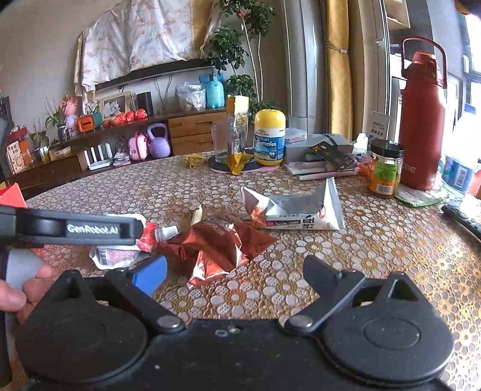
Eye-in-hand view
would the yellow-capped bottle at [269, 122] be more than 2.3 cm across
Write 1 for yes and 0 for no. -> 1
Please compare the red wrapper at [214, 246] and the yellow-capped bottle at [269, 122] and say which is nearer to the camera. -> red wrapper
